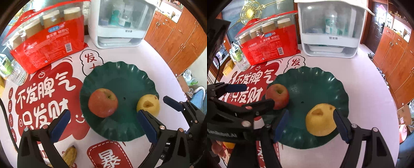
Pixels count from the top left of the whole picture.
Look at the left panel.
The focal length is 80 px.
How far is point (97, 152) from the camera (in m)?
0.160
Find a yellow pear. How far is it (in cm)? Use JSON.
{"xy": [148, 105], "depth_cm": 17.3}
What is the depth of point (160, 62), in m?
0.336
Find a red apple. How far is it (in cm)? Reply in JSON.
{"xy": [103, 102], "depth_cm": 16.0}
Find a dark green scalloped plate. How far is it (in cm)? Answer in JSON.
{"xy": [116, 72], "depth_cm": 25.3}
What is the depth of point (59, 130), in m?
0.074
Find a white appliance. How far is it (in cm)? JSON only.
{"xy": [120, 26], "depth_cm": 22.0}
